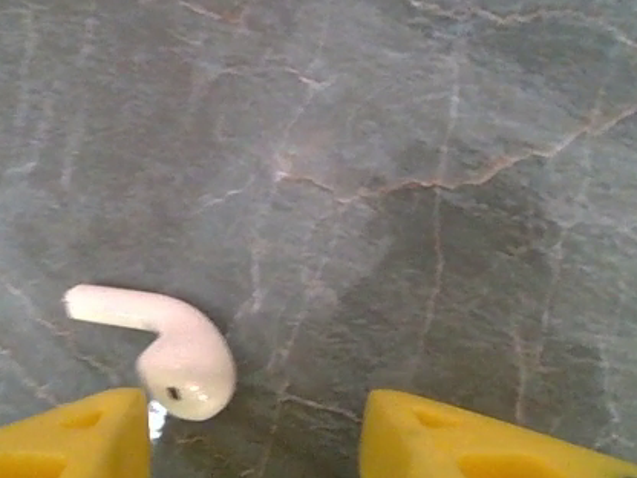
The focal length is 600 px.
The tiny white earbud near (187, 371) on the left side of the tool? Yep.
